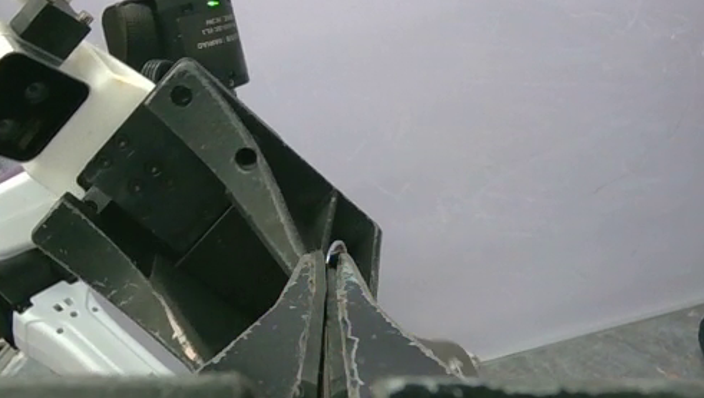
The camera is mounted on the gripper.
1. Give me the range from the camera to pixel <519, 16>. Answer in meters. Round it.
~0.70 meters
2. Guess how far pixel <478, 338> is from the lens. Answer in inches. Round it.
~32 inches
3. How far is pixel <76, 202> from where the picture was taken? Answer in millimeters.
~223 millimeters
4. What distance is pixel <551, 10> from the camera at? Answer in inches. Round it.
~28 inches
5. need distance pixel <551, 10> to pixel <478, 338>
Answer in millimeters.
~413 millimeters
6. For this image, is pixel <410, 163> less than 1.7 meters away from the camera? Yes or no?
Yes
